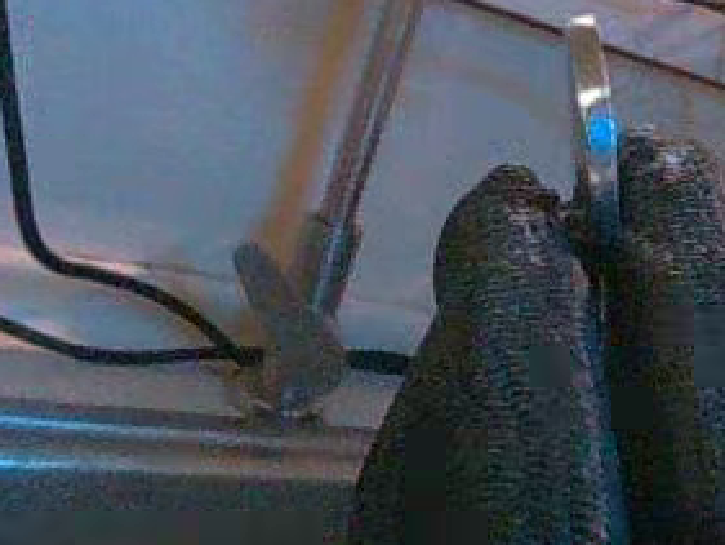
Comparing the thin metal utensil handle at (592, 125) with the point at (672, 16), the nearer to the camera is the thin metal utensil handle at (592, 125).
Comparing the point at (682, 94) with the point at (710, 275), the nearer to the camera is the point at (710, 275).
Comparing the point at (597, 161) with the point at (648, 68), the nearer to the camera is the point at (597, 161).
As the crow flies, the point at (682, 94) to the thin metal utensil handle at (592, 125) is 19.3 in.
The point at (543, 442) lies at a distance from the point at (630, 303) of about 0.7 in.
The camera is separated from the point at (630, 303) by 3.0 in.
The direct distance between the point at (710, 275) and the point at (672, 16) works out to 18.5 in.
